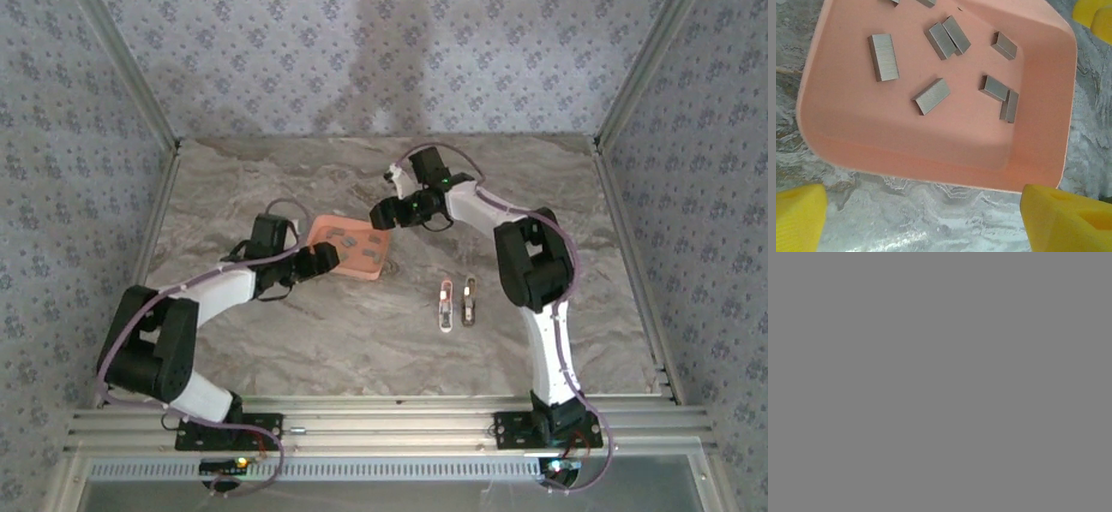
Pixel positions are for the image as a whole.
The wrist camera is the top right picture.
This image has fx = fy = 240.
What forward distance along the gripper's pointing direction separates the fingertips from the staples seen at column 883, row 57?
About 2.8 in.
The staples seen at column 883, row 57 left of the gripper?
Yep.
